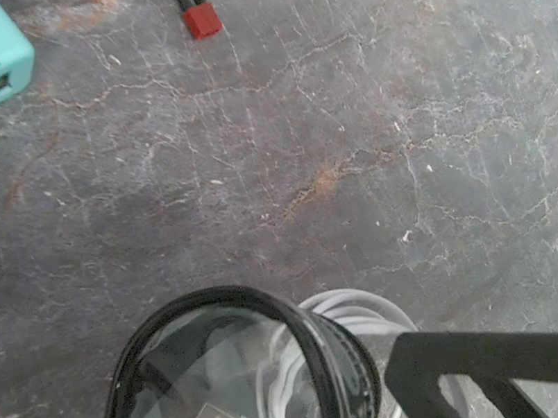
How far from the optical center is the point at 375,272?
0.742 ft

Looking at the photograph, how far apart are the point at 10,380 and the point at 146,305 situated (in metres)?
0.044

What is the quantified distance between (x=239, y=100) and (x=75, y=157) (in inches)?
2.89

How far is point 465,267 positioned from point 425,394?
0.164 metres

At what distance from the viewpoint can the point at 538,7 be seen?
1.297 feet

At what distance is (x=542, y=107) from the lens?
1.163 feet

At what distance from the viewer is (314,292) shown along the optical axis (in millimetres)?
206

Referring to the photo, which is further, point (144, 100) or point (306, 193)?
point (306, 193)

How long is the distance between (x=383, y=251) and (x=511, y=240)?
11.4 centimetres

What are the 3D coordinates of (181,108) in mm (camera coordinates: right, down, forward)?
(-38, -37, 200)

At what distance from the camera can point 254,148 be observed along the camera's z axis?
0.694 ft

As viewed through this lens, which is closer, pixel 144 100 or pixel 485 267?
pixel 144 100

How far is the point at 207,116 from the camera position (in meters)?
0.205

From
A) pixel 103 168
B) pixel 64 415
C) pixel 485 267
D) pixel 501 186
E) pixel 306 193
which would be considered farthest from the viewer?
pixel 501 186

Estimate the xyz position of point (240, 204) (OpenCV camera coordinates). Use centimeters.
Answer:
(-1.5, -0.1, 20.1)

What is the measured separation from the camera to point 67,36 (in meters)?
0.185

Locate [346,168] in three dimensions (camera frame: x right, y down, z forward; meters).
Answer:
(0.035, -0.018, 0.236)

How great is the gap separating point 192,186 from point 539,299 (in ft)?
0.779

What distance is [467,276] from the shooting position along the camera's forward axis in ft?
0.854

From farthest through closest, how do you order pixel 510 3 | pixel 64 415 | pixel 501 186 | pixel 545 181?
pixel 510 3 > pixel 545 181 > pixel 501 186 > pixel 64 415

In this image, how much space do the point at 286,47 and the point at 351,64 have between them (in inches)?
1.59

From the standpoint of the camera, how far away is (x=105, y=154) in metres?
0.179

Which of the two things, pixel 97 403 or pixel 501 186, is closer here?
pixel 97 403
